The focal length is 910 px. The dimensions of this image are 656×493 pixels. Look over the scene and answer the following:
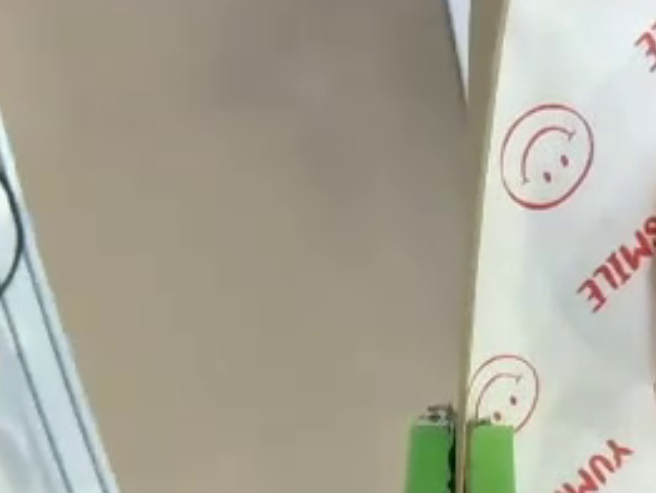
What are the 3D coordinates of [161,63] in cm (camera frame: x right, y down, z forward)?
(-9.1, -9.8, 48.2)

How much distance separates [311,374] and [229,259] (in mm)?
85

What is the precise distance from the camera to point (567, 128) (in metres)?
0.147

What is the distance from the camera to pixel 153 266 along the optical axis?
514 millimetres

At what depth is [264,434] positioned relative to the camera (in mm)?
546

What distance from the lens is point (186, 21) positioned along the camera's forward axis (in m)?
0.475

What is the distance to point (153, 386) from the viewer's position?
0.536 metres

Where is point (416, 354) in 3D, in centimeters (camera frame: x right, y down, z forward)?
(5.2, 6.4, 53.2)

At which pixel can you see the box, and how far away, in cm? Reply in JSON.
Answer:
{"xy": [579, 216], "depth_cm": 15.2}

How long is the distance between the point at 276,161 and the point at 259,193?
2.1cm

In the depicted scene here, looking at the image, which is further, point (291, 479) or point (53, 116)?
point (291, 479)

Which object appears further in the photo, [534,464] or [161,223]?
[161,223]

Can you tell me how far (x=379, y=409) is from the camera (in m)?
0.542

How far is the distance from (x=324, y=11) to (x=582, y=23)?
34.7 cm

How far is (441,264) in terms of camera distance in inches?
20.34

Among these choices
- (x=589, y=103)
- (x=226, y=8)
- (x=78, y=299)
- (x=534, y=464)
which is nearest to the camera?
(x=589, y=103)

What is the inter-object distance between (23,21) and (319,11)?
16.4 cm

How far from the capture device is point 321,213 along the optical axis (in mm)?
507
